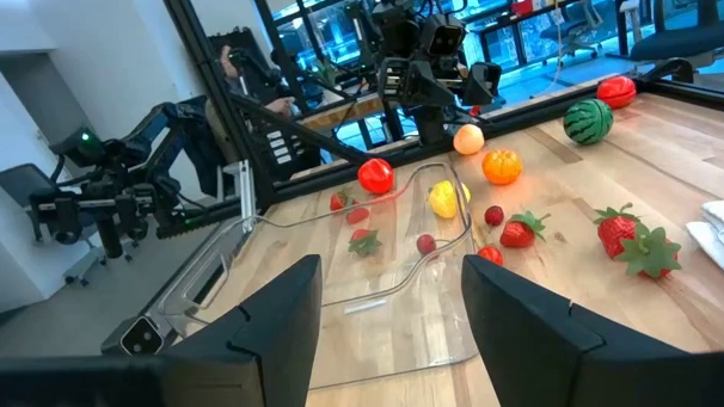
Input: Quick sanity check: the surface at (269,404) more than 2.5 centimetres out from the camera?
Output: yes
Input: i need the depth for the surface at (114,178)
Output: Its depth is about 68.8 centimetres.
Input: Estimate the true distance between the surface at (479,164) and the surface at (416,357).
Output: About 39.6 centimetres apart.
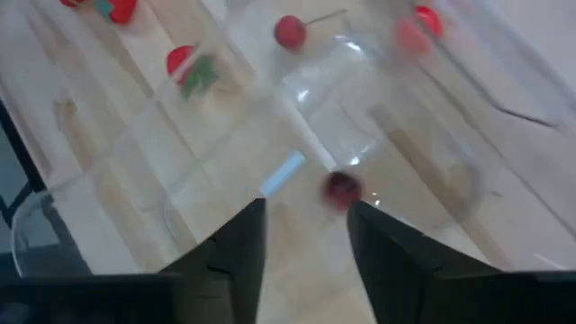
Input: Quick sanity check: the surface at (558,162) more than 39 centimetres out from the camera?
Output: no
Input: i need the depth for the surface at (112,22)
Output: Its depth is about 28.3 centimetres.
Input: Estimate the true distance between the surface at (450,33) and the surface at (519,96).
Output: About 5.5 centimetres apart.
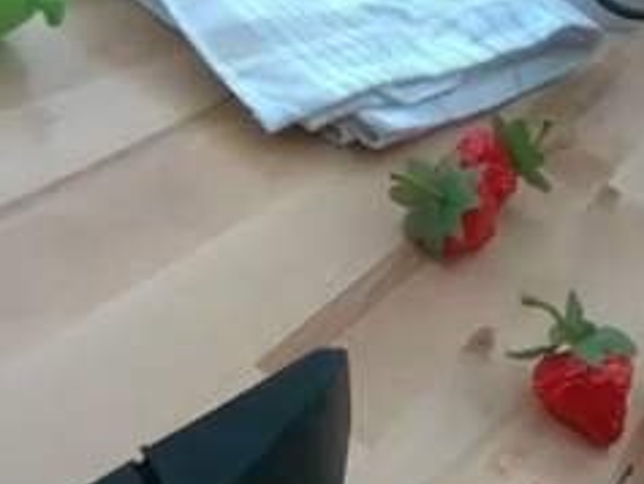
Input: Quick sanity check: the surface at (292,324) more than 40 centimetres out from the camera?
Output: no
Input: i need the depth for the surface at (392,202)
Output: Its depth is about 31.7 centimetres.
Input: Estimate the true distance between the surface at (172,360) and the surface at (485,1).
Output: About 28.5 centimetres apart.
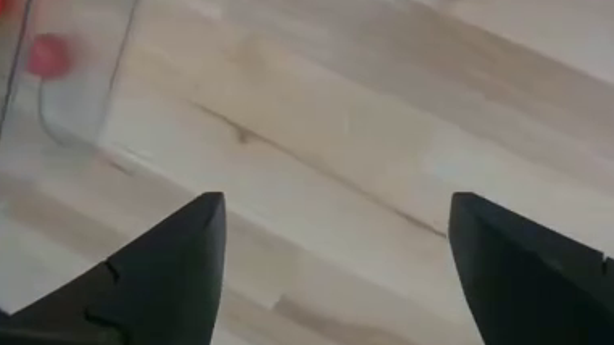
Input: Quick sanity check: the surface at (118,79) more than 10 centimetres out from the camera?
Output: yes
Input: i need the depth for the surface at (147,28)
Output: Its depth is about 25.6 centimetres.
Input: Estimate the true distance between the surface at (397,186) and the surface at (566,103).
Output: About 8.3 centimetres apart.
